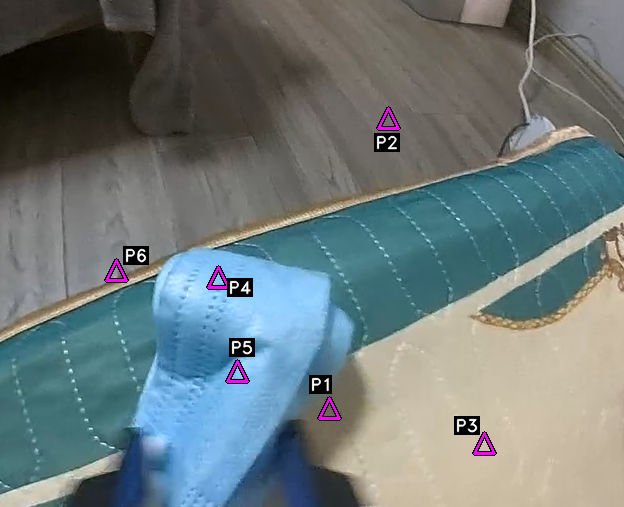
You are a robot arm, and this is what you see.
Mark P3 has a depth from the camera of 139 mm.
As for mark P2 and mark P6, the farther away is mark P2.
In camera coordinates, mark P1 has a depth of 136 mm.
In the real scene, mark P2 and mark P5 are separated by 560 mm, point to point.
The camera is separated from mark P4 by 110 mm.
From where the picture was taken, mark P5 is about 105 mm away.
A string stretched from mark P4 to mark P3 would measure 106 mm.
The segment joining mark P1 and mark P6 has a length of 346 mm.
